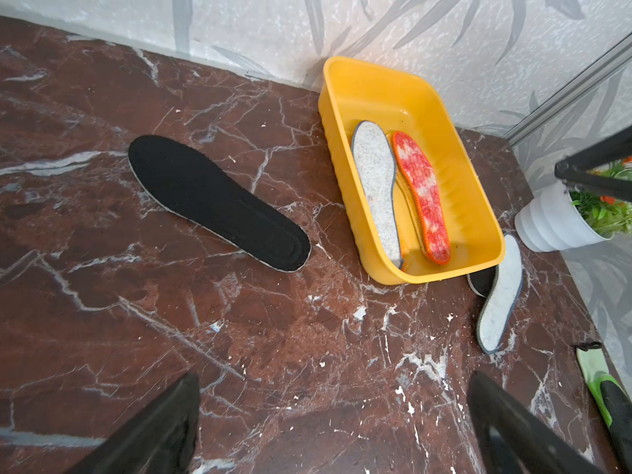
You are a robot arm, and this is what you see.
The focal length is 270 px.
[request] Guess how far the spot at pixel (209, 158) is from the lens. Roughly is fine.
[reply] 36 cm
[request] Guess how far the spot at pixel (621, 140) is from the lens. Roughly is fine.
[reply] 20 cm
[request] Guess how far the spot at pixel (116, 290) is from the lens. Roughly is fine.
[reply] 27 cm
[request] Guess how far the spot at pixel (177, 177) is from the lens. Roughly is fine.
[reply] 32 cm
